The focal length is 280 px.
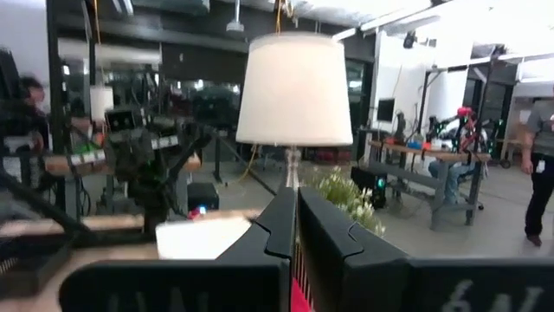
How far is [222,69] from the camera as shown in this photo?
4.518m

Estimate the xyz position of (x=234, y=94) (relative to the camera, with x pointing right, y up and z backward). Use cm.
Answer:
(-66.8, 100.3, -459.1)

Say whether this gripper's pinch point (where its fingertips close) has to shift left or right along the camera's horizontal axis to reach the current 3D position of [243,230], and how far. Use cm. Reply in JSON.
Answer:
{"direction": "left", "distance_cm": 8.4}

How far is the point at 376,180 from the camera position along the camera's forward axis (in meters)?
3.434

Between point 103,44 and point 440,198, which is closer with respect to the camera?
point 440,198

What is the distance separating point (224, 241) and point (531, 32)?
553.6 cm

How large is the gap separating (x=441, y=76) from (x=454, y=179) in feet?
5.122

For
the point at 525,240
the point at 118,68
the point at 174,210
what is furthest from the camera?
the point at 118,68

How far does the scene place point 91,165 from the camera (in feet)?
1.550

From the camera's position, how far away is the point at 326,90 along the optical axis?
529 millimetres

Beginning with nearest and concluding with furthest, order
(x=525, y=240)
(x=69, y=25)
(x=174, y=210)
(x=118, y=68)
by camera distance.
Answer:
(x=174, y=210) → (x=525, y=240) → (x=69, y=25) → (x=118, y=68)

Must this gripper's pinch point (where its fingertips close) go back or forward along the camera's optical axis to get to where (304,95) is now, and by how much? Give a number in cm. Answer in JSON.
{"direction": "forward", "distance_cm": 41.1}

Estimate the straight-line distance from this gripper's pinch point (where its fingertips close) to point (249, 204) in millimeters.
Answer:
3213

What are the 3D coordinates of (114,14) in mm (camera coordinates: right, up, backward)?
(-2313, 2038, -4037)

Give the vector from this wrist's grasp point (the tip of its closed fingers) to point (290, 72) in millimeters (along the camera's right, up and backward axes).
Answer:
(17, 171, -408)

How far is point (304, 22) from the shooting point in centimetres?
459.2

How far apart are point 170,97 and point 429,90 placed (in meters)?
3.789

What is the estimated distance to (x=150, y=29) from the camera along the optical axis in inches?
164.66

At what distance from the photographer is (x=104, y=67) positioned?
4.046 metres

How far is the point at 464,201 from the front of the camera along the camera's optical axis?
3192mm

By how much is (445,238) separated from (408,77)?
2.844 metres

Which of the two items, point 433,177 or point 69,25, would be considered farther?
point 69,25

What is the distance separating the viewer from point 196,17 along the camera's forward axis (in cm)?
434.3

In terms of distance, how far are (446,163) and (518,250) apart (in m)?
0.993

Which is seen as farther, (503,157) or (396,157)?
(503,157)

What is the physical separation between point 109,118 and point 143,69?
13.922 feet

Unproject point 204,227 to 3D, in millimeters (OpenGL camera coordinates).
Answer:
(-157, -159, -629)
